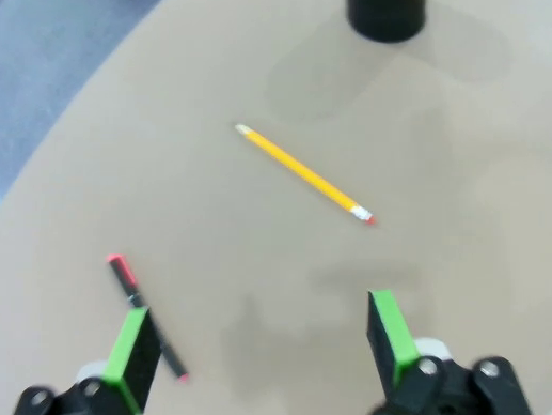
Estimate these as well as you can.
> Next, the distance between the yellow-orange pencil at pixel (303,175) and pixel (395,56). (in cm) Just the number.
14.6
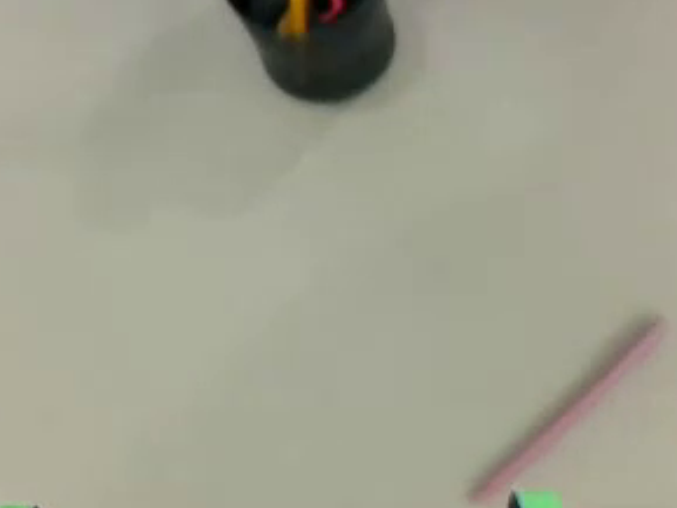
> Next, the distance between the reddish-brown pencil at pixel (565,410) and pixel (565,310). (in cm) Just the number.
5.5
